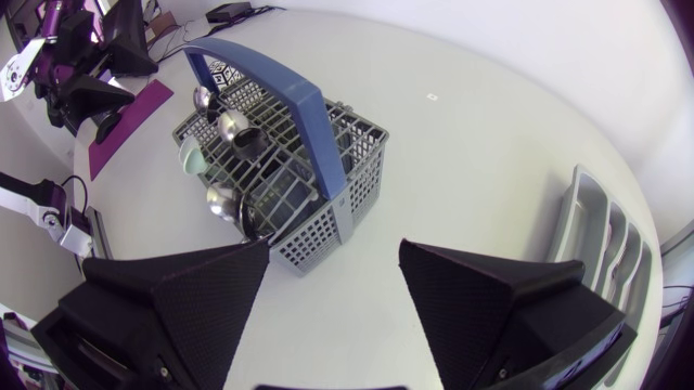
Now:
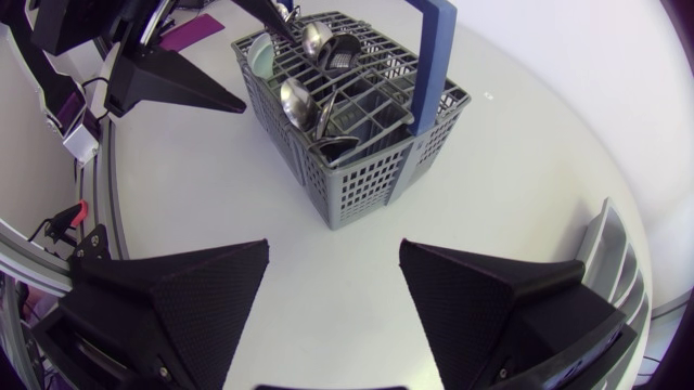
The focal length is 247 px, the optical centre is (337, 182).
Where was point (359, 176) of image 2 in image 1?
[295, 242]
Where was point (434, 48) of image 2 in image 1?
[308, 137]
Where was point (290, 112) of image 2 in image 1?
[221, 211]
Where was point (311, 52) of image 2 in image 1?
[231, 139]
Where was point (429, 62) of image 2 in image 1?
[311, 148]
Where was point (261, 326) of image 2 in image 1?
[266, 365]
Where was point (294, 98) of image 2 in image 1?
[221, 198]
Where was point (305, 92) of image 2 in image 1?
[229, 190]
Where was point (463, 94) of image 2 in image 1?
[380, 132]
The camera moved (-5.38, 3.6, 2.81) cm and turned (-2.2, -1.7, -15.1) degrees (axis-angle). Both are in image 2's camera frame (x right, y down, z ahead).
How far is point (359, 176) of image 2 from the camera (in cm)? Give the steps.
Match in image 1: (295, 242)
Lens distortion: small
Corrected for the turn = (295, 242) rotated by (2.2, 1.7, 15.1) degrees = (290, 220)
Disparity in x = 290 - 359 = -69 px
Pixels from centre = 290 - 337 = -47 px
Depth = (focal length * move right - pixels from centre * move ahead) / disparity = (247 * (-5.38) - (-47) * 2.81) / (-69) = (-1328.86 - (-132.07)) / (-69) = -1196.79 / (-69) = 17.3 cm
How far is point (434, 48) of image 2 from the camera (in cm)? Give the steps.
Match in image 1: (308, 137)
Lens distortion: too large to triangulate
Depth: about 10.6 cm
